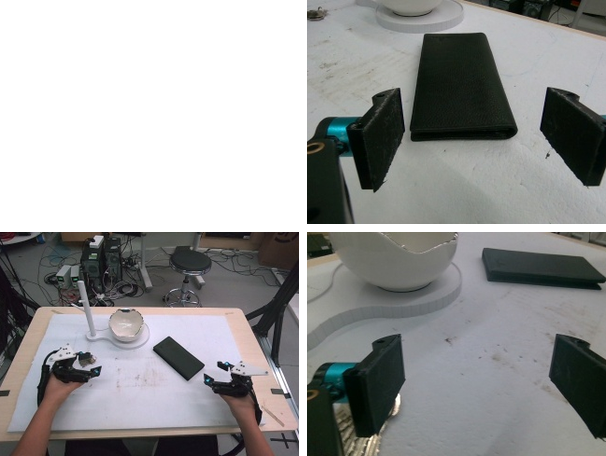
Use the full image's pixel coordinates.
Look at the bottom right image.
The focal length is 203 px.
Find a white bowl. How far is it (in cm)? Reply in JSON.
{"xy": [397, 260], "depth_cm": 18.7}
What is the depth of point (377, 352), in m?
0.083
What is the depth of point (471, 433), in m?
0.136
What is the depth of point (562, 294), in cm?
31.2
